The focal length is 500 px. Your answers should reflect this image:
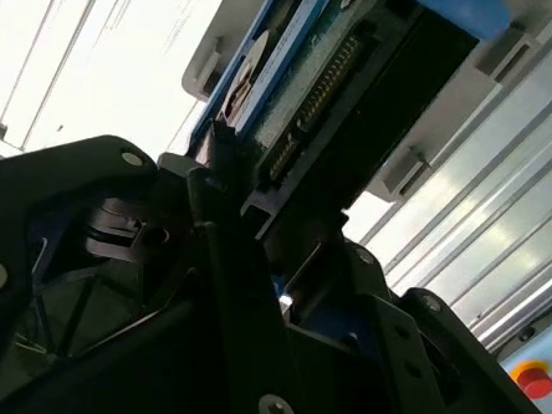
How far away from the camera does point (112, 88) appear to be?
37.7cm

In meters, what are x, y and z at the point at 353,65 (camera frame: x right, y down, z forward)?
(0.017, -0.031, 0.111)

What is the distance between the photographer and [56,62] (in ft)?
1.19

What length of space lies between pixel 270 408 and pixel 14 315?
0.04 meters

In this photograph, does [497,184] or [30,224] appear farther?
[497,184]

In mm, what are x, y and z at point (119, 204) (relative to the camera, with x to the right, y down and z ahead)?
(-33, -1, 102)

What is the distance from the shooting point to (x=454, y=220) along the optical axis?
1.502ft

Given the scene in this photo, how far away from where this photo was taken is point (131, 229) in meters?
0.11

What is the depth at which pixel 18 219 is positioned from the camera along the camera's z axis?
0.08 meters

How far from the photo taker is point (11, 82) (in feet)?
1.21

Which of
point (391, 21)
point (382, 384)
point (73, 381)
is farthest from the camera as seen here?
point (391, 21)

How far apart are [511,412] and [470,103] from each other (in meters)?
0.33

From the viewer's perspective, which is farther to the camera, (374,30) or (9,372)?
(374,30)

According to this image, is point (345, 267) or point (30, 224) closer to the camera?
point (30, 224)

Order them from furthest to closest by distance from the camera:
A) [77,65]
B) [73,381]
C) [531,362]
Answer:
[531,362] > [77,65] > [73,381]

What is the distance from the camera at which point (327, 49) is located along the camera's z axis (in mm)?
122

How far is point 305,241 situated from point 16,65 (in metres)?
0.34

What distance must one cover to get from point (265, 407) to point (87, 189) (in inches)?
2.09

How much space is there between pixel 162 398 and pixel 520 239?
47.4 centimetres

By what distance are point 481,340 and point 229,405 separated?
53.5 centimetres

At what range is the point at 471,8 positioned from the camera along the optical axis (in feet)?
0.33

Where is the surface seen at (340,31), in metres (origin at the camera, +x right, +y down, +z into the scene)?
(0.015, -0.042, 0.119)

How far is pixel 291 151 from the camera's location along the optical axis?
0.12 meters
